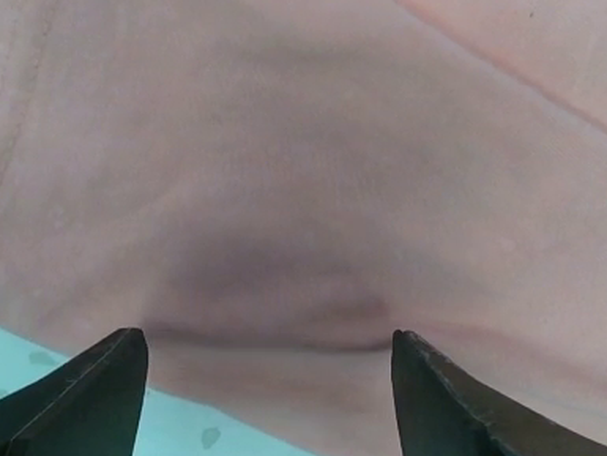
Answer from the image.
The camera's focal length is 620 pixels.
Operator: Report the point-to-point distance between pixel (514,89) and pixel (219,212). In mm, please.
Robot: 76 millimetres.
Operator: If I'm looking through this camera, how far away is pixel (514,89), in mm?
Robot: 140 millimetres.
Operator: How far away from the viewer does pixel (219,212) sit, in mm?
Robot: 155 millimetres.
Operator: Measure the straight-line distance from pixel (234,223) to pixel (426,145). In mm, please.
Robot: 51 millimetres.
Operator: Is pixel (234,223) out past 60 millimetres from the camera?
Robot: Yes.
Operator: How far away does pixel (374,76) sit from the point where this was shot, in mm?
Robot: 141 millimetres.
Operator: If you measured straight from pixel (374,76) to pixel (273,455) with a ruler, what would you get, in mm?
Robot: 111 millimetres.
